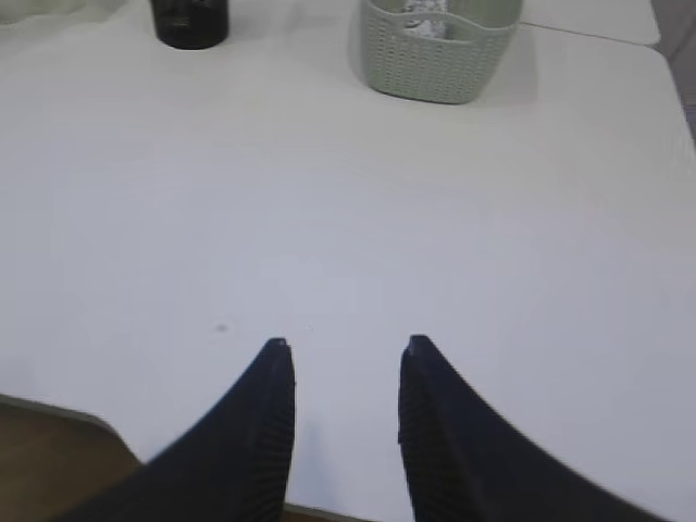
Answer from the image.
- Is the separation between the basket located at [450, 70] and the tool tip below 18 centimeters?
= No.
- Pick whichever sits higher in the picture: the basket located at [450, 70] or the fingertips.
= The basket located at [450, 70].
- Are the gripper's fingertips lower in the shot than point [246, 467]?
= No.
